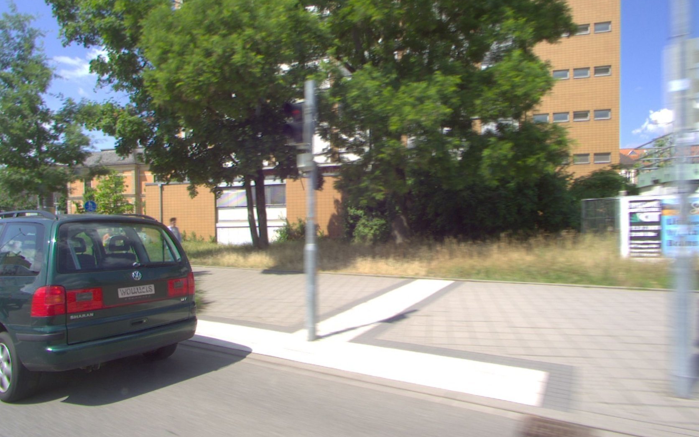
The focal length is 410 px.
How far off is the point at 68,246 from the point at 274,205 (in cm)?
2653

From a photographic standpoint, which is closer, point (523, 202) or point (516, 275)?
point (516, 275)

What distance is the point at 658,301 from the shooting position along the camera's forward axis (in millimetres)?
7492

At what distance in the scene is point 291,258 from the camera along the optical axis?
50.6ft

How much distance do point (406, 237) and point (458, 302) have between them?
987 cm

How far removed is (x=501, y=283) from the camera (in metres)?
9.70

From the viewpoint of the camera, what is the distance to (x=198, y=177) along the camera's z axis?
17293mm

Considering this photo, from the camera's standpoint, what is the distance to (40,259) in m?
3.84

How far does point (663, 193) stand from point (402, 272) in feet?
26.0

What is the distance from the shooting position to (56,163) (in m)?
10.7

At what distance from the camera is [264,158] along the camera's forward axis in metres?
12.5

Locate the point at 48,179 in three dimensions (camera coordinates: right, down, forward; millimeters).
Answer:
(-7040, -886, 9372)

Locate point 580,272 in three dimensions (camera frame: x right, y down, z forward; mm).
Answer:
(5430, 1233, 9825)

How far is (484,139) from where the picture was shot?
13442 mm

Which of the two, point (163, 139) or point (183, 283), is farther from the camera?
point (163, 139)

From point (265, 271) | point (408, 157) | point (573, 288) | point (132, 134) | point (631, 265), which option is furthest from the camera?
point (132, 134)

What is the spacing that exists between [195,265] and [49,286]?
130cm

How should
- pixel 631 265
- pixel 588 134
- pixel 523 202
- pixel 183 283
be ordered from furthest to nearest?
pixel 588 134 → pixel 523 202 → pixel 631 265 → pixel 183 283

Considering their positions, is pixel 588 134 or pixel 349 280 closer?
pixel 349 280

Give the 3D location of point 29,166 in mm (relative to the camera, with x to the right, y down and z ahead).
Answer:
(-8278, -1303, 10363)

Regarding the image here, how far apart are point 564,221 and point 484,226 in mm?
3824

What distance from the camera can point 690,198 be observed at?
372 cm

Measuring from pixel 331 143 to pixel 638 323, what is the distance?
897 centimetres
